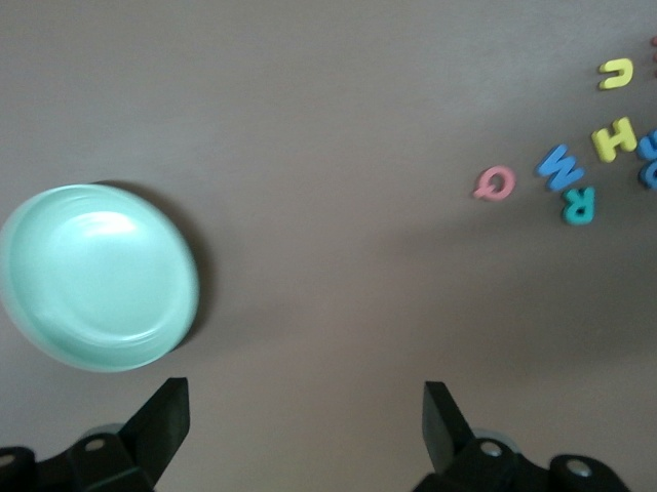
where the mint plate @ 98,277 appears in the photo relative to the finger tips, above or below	above
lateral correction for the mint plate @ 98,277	left
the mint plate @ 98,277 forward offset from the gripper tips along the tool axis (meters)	0.259
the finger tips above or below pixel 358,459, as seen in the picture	above
